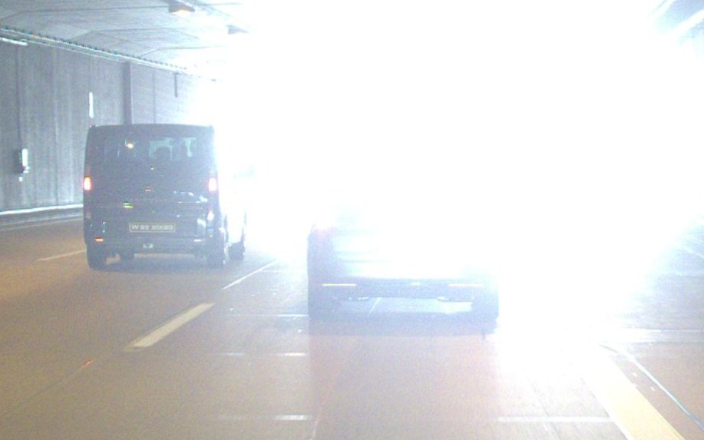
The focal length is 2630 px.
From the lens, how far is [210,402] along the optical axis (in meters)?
16.6

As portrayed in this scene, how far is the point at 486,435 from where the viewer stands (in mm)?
14650

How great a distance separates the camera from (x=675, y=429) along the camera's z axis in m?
15.2

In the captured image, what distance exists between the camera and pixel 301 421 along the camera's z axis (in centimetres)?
1551

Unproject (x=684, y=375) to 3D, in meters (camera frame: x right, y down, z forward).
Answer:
(2.41, 1.12, 19.06)

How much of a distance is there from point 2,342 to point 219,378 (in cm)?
383

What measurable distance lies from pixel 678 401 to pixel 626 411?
973mm

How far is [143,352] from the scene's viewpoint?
2088cm

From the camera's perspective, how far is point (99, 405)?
16.5 metres

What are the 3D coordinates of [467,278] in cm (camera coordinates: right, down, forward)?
(100, 51, 2289)

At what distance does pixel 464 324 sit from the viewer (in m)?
24.7

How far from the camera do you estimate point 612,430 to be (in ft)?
49.3

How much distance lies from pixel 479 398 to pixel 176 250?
17.4 meters

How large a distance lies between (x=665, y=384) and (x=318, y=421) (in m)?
3.70

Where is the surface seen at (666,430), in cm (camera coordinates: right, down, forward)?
(180, 120, 1505)

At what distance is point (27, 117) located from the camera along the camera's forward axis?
6333 cm
